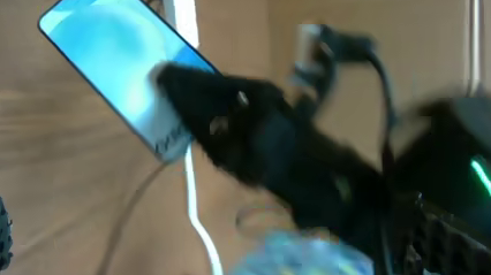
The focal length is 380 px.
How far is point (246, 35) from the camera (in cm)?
87.1
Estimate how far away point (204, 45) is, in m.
0.724
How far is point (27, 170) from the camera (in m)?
0.413
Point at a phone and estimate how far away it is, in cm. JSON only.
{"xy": [115, 55], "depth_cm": 28.6}
